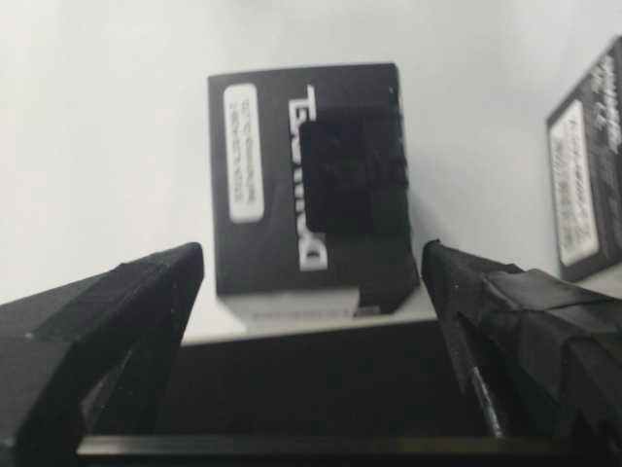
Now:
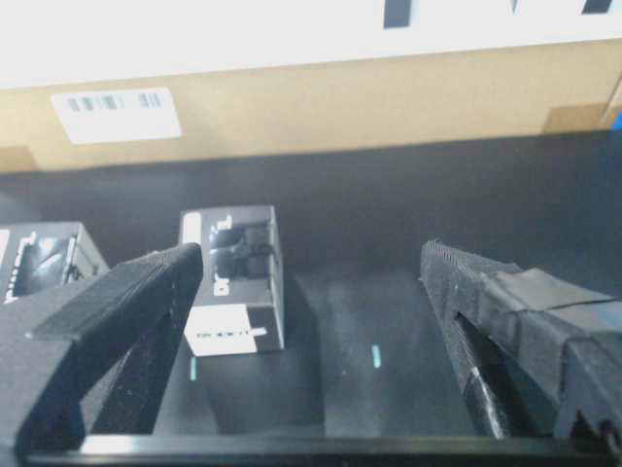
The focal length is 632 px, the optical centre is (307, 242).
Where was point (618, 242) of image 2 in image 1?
out of view
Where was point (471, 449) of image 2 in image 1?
on the gripper
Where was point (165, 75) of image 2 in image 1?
hidden
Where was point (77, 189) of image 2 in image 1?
out of view
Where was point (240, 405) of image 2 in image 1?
out of view
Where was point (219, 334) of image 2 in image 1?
out of view
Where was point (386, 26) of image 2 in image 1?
[355, 318]
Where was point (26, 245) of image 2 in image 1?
out of view
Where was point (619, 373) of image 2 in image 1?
on the gripper
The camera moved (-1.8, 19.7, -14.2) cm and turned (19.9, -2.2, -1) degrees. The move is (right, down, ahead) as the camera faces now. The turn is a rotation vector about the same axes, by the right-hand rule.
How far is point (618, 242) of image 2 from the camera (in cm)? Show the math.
Match in image 1: out of view, so can't triangulate
Depth by eye ≈ 36.5 cm
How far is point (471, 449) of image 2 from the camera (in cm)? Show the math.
Match in image 1: it moves with the camera, so can't triangulate
Depth by eye ≈ 7.6 cm
